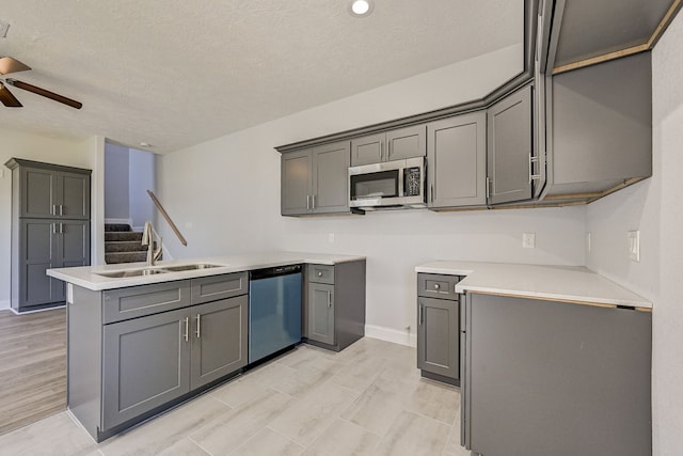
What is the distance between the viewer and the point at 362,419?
182 cm

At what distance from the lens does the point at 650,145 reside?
1.13 m

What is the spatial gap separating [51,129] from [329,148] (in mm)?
4439

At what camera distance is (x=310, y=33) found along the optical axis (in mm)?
2277

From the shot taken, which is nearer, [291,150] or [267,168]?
[291,150]

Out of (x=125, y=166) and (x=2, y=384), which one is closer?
(x=2, y=384)

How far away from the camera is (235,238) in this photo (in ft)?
15.0

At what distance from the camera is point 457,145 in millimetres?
2377

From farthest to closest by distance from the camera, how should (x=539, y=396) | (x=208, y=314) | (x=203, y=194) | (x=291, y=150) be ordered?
(x=203, y=194) > (x=291, y=150) > (x=208, y=314) > (x=539, y=396)

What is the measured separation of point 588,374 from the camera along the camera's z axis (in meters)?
1.20

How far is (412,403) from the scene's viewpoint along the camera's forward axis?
6.55 ft

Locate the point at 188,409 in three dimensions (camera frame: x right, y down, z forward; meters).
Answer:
(-0.99, 1.17, 1.89)

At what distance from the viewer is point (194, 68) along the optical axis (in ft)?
9.14

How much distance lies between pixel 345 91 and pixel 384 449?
3175mm

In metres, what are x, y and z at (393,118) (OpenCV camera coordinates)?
(0.54, -1.15, 3.08)

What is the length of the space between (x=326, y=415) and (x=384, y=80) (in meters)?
2.99

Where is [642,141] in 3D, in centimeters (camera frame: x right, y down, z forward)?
(119, -34, 116)

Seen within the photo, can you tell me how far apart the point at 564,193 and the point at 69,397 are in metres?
3.32

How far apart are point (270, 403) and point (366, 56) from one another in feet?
9.34

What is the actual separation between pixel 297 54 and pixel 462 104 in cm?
146

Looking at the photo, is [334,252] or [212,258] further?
[334,252]

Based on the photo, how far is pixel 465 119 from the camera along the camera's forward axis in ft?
7.66

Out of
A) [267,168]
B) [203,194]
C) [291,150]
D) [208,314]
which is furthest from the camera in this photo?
[203,194]
